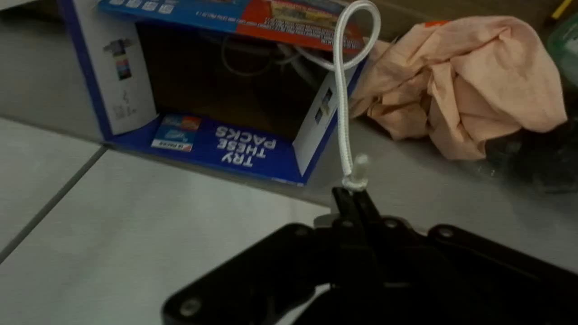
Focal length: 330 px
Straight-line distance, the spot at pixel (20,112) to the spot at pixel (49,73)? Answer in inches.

Around 3.4 in

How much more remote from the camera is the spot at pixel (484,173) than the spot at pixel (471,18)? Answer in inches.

Around 3.7 in

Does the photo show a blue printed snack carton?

Yep

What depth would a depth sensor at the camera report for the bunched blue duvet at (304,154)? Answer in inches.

No bunched blue duvet visible

